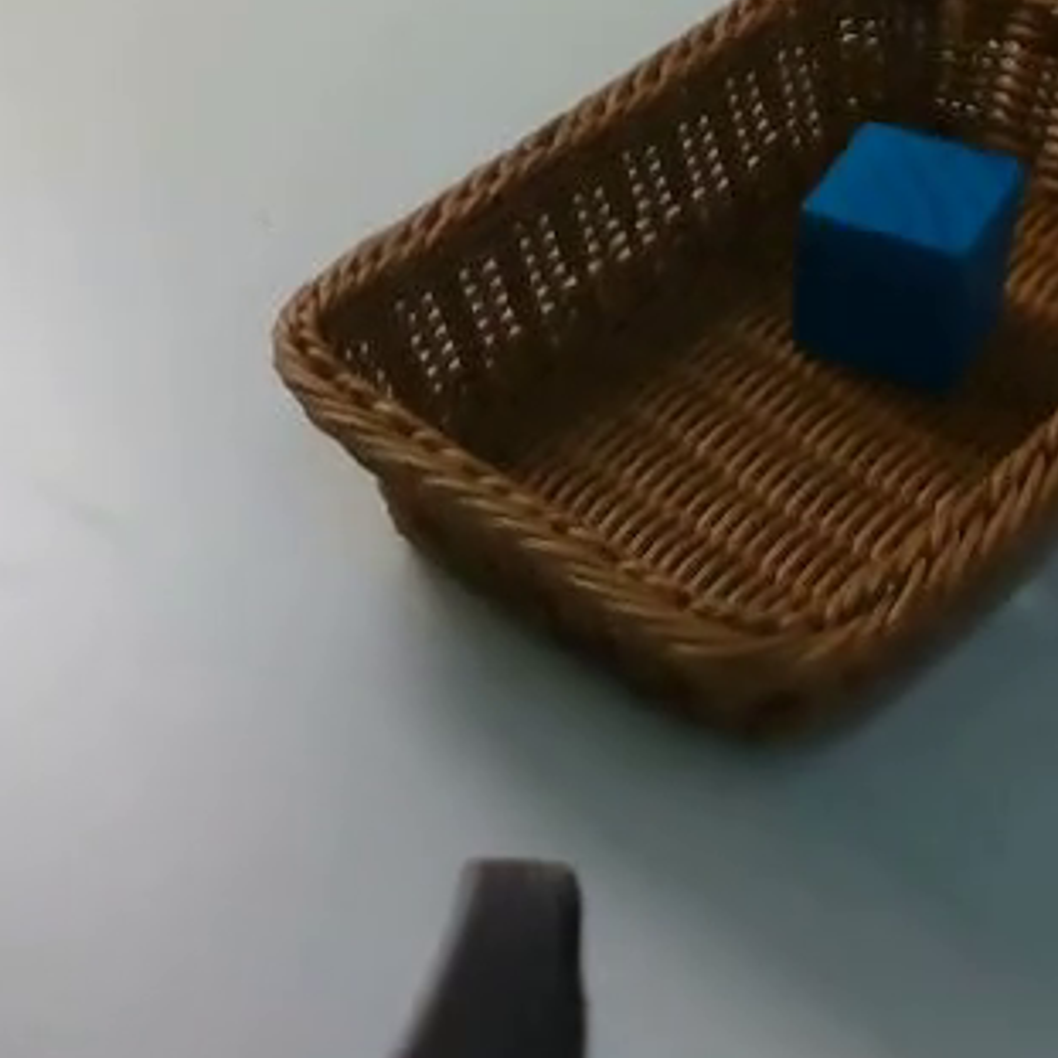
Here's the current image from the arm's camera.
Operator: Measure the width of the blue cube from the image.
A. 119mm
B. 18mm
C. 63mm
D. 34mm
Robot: C
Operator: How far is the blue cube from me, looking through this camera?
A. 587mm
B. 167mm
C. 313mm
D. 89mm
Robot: A
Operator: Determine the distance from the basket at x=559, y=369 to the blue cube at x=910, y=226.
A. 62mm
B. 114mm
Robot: B
